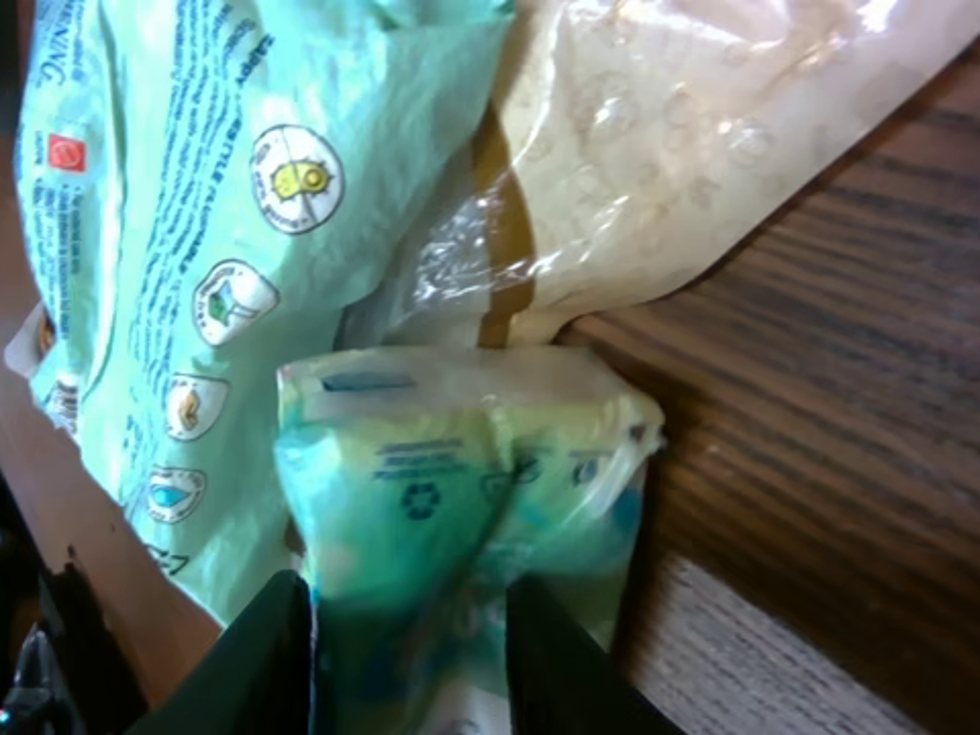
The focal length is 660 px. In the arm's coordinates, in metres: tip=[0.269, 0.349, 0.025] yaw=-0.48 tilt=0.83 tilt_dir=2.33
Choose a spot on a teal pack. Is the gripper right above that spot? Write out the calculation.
Teal pack: pixel (241, 129)
Spot straight below the gripper: (423, 607)
Offset right in the image ≈ -0.016 m
Offset up in the image ≈ 0.065 m
Image right, in the arm's axes = (cos(yaw), sin(yaw)) = (cos(-0.48), sin(-0.48)) = (0.887, -0.462)
Image up, in the arm's axes = (-sin(yaw), cos(yaw)) = (0.462, 0.887)
Move = offset right · image right + offset up · image up = -0.016 · (0.887, -0.462) + 0.065 · (0.462, 0.887) = (0.016, 0.065) m
Target = tip + move = (0.269, 0.349) + (0.016, 0.065) = (0.285, 0.414) m
Distance to move = √(0.016² + 0.065²) = 0.067 m
Lined up (within 0.02 m)? 0.067 ≥ 0.02, so no
